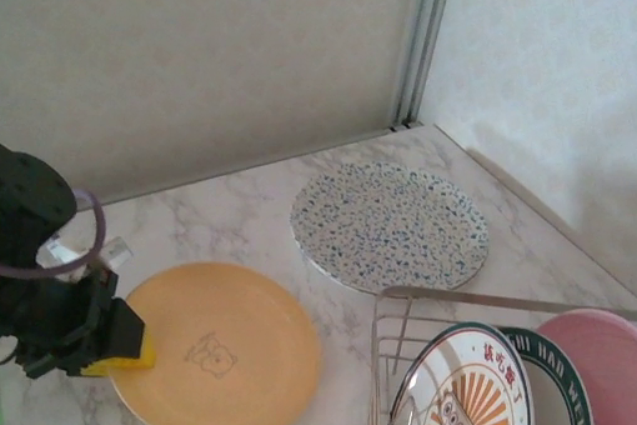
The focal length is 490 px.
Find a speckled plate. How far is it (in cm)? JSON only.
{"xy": [379, 225], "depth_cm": 63.8}
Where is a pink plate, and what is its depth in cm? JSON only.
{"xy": [631, 383], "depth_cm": 31.3}
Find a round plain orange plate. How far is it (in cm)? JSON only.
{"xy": [234, 376], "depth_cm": 47.2}
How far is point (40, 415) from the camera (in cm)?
46.9
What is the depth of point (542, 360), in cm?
33.8
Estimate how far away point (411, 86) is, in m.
0.834
